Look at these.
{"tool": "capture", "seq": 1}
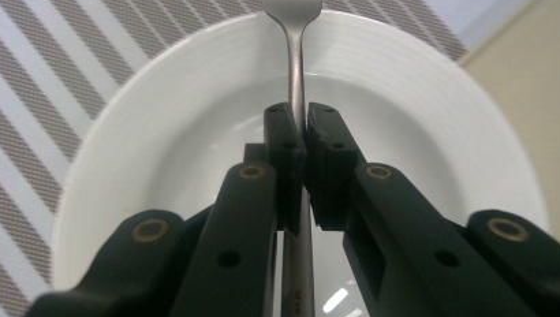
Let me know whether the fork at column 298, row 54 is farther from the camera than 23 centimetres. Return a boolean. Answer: false
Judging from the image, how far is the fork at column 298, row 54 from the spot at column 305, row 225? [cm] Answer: about 6.7 centimetres
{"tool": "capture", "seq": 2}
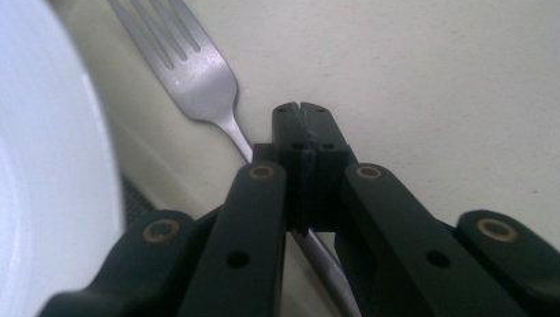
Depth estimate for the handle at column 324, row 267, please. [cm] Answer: about 10.2 centimetres
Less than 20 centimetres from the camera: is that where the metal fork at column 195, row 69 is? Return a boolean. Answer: true
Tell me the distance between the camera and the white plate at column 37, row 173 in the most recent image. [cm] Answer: about 8.3 centimetres
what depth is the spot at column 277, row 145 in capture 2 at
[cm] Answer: about 8.3 centimetres
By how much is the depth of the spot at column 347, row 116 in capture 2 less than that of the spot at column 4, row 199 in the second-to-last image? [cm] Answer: 4.5 centimetres
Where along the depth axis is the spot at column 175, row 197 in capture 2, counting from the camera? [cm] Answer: about 10.3 centimetres
